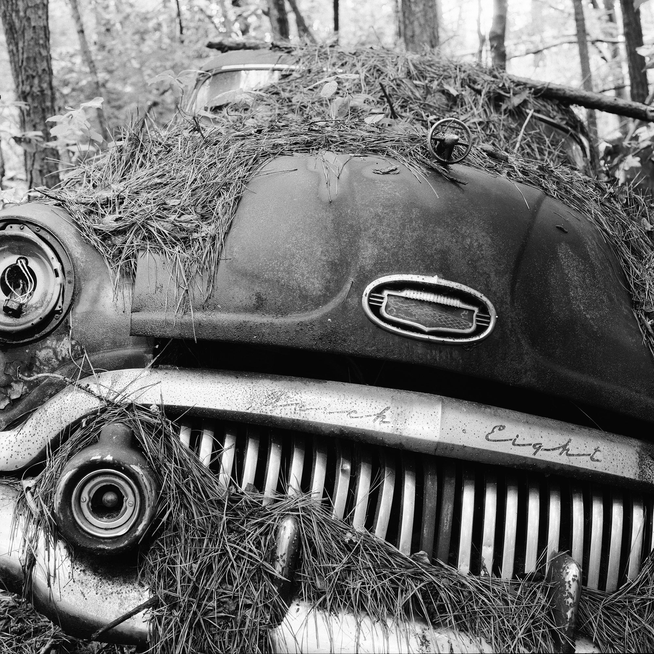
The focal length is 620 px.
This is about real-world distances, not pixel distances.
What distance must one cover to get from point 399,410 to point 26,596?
102 centimetres

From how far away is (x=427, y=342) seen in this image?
5.16ft

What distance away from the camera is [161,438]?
160 centimetres

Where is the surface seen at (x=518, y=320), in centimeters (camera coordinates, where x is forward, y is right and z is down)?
(163, 50, -2)

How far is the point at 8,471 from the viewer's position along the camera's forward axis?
1.67m

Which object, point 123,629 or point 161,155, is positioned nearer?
point 123,629

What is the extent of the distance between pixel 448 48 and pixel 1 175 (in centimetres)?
465

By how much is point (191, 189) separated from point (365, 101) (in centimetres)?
124

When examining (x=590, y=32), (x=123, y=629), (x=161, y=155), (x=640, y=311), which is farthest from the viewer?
(x=590, y=32)

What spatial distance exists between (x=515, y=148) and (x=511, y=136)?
0.21 metres

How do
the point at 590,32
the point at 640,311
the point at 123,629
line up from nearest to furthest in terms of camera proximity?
the point at 123,629 < the point at 640,311 < the point at 590,32

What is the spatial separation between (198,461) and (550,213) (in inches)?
48.6

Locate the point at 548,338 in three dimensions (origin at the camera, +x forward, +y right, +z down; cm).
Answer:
(165, 59, 3)

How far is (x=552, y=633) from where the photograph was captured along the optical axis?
148 cm

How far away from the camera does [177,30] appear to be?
9.44 meters

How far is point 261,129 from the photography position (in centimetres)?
234

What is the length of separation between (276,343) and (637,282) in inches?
46.2

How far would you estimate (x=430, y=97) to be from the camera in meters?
3.07

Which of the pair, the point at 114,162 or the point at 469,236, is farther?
the point at 114,162

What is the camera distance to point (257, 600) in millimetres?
1445

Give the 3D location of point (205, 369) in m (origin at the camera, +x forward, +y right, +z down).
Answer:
(1.66, -0.32, 0.11)

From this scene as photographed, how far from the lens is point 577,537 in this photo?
1.62 metres
